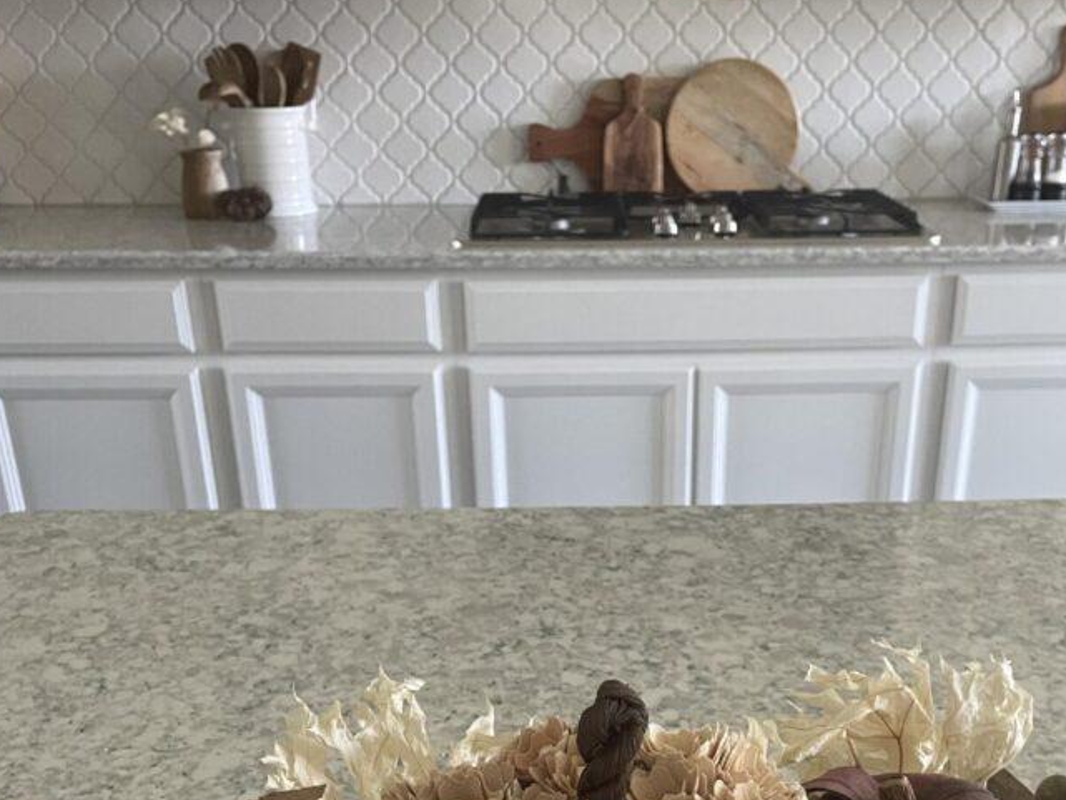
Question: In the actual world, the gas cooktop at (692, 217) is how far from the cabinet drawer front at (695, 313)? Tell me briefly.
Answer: Approximately 0.29 m.

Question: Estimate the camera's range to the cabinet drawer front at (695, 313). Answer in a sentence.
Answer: It's 3.22 m away.

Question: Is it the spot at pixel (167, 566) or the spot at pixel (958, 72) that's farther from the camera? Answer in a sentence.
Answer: It's the spot at pixel (958, 72).

